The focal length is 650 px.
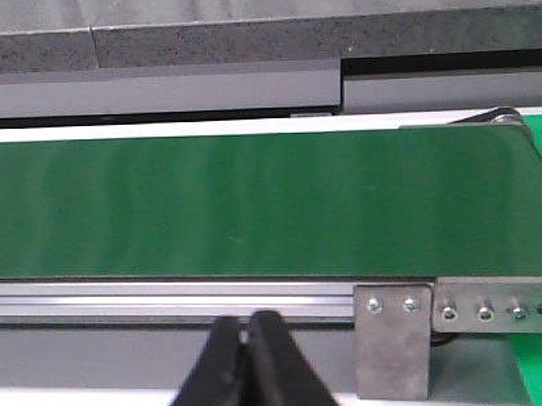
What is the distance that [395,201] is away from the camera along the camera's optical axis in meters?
0.341

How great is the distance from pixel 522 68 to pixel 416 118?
102 mm

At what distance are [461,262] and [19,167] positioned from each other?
270 mm

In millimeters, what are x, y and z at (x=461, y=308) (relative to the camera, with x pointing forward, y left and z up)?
(285, -82, -45)

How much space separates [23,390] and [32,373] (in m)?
0.012

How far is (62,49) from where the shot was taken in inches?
22.54

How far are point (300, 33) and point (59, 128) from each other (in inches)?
9.93

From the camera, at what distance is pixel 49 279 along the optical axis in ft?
0.999

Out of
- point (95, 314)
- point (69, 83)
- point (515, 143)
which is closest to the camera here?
point (95, 314)

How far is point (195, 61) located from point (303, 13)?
0.339ft

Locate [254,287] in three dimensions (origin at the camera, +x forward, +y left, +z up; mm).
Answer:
(295, 8, -38)

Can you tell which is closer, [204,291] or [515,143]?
[204,291]

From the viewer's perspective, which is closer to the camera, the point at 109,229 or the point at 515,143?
the point at 109,229

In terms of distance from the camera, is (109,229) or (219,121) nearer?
(109,229)

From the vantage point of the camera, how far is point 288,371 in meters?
0.091

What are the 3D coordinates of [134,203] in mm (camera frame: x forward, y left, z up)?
(356, 76, 0)

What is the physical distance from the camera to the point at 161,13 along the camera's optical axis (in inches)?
23.27

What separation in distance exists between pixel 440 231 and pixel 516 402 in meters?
0.087

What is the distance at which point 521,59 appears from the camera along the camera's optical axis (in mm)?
583

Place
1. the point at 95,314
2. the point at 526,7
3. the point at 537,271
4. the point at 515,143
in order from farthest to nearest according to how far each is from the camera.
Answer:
the point at 526,7, the point at 515,143, the point at 95,314, the point at 537,271

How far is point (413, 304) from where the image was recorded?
28.8 cm

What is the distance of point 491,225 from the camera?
316 mm

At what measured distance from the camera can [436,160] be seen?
375 millimetres
